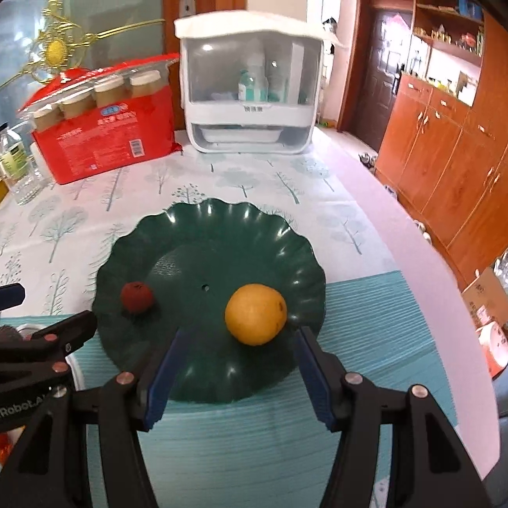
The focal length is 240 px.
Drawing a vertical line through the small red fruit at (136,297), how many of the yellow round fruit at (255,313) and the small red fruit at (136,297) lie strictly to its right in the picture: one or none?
one
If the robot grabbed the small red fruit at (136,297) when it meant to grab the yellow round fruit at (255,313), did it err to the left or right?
left
